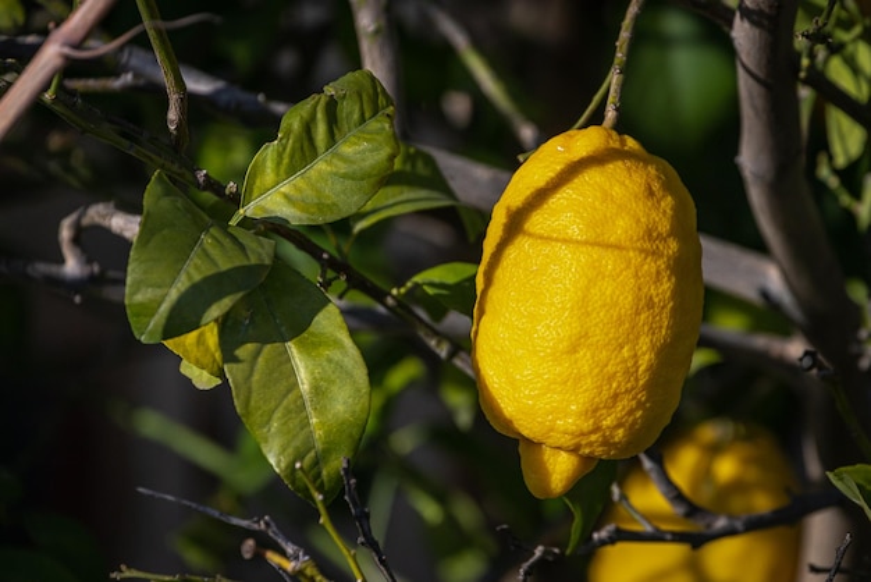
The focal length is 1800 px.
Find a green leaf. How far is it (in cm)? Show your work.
Pixel: (295, 379)
Edge pixels: (273, 268), (329, 499)
Apparent span = sqrt((329 - 273)^2 + (499 - 268)^2) = 238 px
True span ≈ 6.7 cm
Distance = focal length * true span / apparent span = 1800 * 6.7 / 238 = 50.7 cm
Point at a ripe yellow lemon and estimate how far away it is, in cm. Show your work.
Pixel: (586, 305)
Edge pixels: (558, 494), (608, 130)
Apparent span = sqrt((608 - 558)^2 + (494 - 130)^2) = 367 px
True span ≈ 10.4 cm
Distance = focal length * true span / apparent span = 1800 * 10.4 / 367 = 51.0 cm
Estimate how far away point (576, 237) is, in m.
0.509
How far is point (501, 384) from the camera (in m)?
0.517
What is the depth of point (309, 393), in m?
0.510
